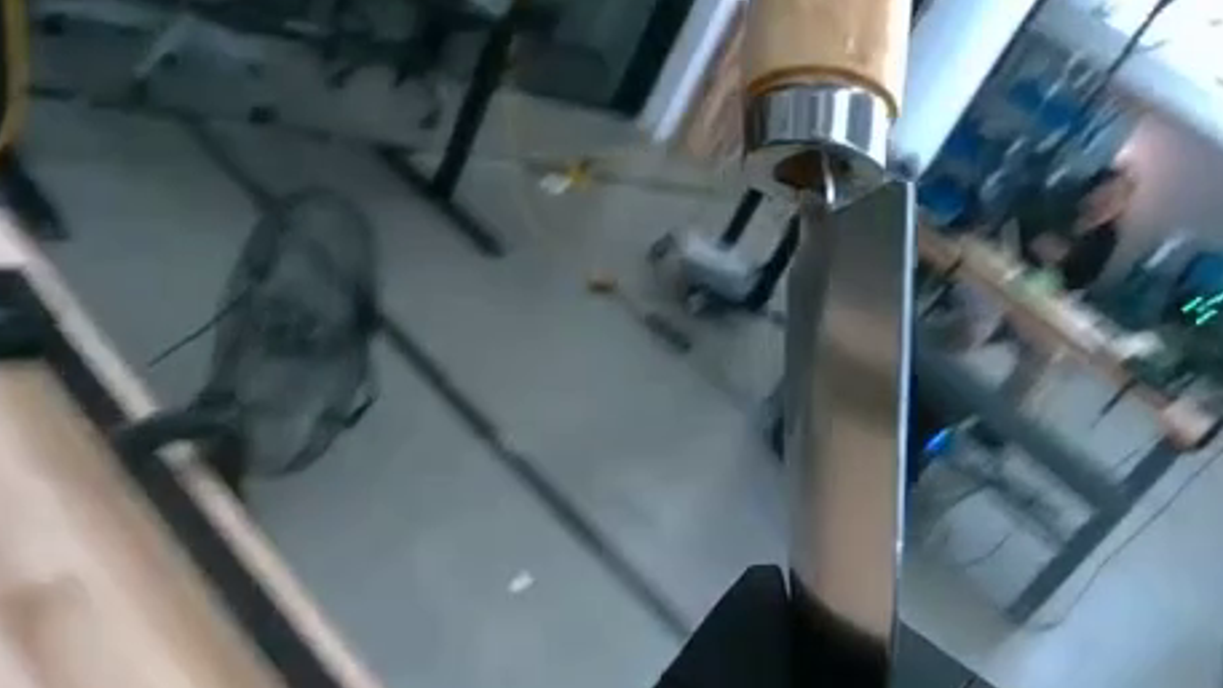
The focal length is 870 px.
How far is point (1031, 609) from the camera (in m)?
2.951
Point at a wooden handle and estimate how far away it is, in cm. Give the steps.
Pixel: (830, 12)
Edge pixels: (750, 27), (905, 40)
Apparent size = √((905 - 750)² + (40 - 27)²) = 156 px
Physical size ≈ 1.6 cm
Distance from the camera = focal length × physical size / apparent size = 870 × 1.6 / 156 = 8.9 cm
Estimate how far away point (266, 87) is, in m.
3.274
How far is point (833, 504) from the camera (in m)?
0.080
